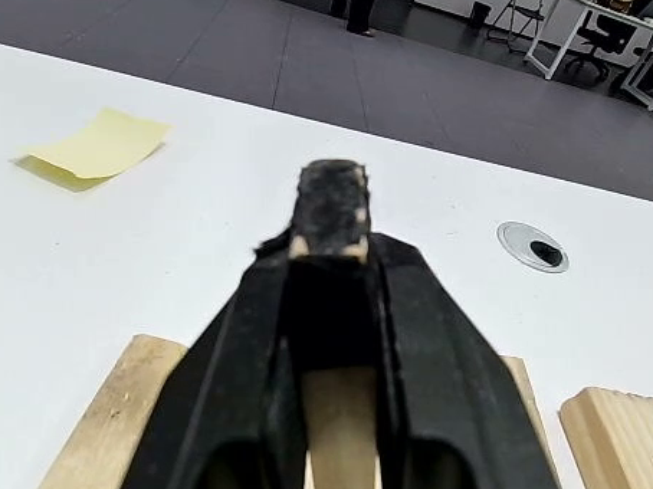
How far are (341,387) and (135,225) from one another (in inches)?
8.44

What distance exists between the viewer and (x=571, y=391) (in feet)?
0.775

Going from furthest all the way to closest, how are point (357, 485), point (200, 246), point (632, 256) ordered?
point (632, 256) → point (200, 246) → point (357, 485)

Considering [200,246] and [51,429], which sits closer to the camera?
[51,429]

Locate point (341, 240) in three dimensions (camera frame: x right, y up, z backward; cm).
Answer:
(0.2, 0.1, -6.7)

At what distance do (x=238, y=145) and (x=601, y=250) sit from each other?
1.059 feet

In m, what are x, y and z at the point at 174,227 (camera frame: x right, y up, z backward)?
(-0.087, 0.010, -0.260)

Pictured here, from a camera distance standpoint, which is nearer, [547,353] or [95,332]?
[95,332]

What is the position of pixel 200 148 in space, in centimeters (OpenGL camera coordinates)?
(-9.2, 7.1, -32.9)

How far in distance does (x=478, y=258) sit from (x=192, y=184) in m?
0.206

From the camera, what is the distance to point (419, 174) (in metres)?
0.389

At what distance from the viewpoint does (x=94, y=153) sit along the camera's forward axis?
0.945ft

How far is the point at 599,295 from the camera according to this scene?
0.315m

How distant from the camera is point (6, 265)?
0.711ft

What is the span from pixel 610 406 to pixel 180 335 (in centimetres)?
20.6

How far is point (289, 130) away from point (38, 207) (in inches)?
7.94

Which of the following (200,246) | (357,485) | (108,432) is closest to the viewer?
(357,485)

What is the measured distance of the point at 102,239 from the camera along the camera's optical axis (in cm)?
24.1

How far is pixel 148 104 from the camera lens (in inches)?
14.02

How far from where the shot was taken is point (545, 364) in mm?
248

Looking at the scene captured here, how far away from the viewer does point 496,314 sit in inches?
10.69

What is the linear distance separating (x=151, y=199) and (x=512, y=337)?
9.24 inches

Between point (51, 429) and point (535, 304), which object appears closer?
point (51, 429)
